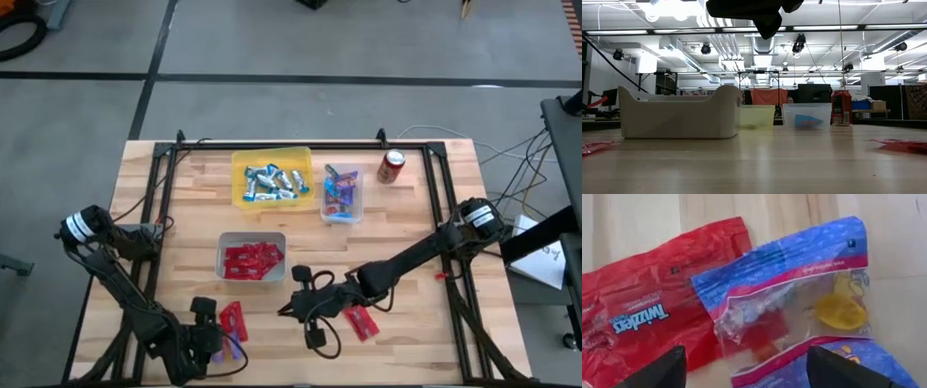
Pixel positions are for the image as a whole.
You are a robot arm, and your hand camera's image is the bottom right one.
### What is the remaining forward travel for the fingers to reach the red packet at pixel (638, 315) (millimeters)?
22 millimeters

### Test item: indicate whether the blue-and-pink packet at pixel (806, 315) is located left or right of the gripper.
right

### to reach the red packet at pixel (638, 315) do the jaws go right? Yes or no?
no

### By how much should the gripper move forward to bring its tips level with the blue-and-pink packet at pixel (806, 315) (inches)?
0.5 inches

